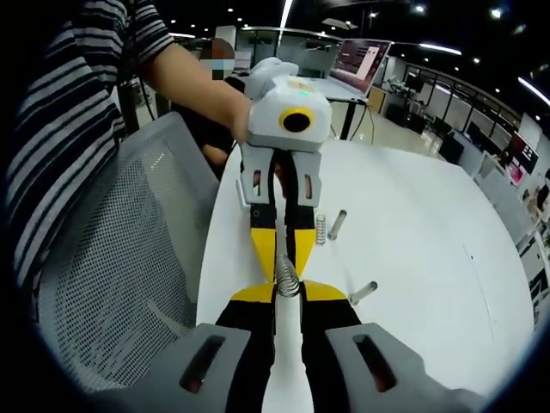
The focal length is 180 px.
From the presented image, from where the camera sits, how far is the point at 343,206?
0.340m

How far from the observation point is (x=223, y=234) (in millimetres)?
271

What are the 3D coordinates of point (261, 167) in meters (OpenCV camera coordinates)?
(-0.019, -0.034, 0.167)

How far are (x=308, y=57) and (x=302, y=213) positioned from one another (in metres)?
5.443

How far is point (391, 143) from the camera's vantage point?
264.6 cm

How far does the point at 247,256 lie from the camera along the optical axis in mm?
248

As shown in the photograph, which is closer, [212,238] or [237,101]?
[237,101]

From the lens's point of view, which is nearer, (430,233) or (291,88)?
(291,88)

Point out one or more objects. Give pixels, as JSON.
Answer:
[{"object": "spare spring", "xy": [320, 228]}]

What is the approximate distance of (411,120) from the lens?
346.0 cm

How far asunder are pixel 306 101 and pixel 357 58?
2.134 feet

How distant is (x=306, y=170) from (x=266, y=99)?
7.9 cm

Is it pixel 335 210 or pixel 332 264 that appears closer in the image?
pixel 332 264

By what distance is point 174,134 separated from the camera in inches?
9.56

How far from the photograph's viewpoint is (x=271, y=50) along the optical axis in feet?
12.059

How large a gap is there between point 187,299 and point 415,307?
0.344 metres

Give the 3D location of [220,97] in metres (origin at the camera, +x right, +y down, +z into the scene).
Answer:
(-0.081, -0.140, 0.202)

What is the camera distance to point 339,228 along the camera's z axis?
26.3 cm
